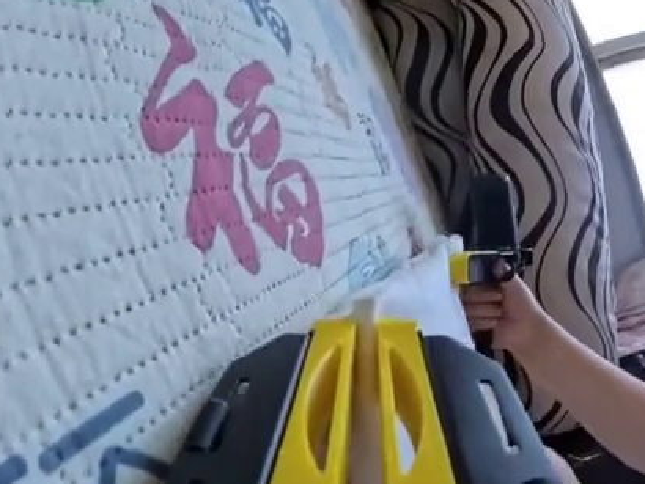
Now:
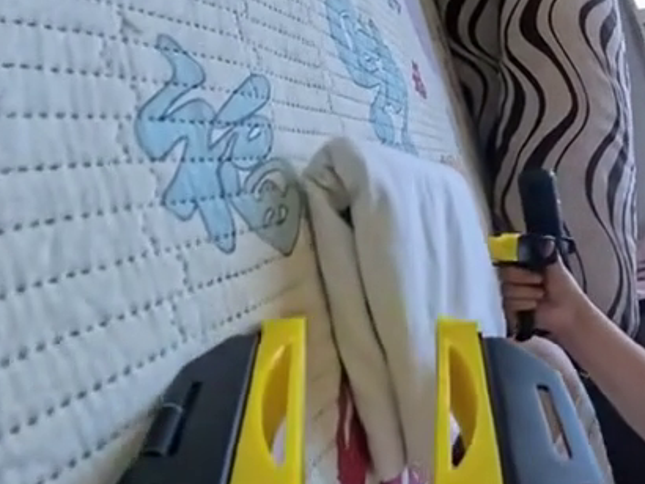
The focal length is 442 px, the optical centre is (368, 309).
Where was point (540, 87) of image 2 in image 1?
[517, 178]
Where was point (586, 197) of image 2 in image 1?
[569, 287]
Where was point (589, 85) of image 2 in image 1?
[564, 166]
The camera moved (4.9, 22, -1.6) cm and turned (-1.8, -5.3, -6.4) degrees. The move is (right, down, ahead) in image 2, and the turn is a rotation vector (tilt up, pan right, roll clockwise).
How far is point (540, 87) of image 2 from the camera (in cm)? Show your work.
Same point in image 1: (517, 178)
Lens distortion: too large to triangulate
Estimated depth ≈ 84.1 cm
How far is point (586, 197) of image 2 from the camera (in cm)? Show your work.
Same point in image 1: (569, 287)
Lens distortion: too large to triangulate
Estimated depth ≈ 84.8 cm
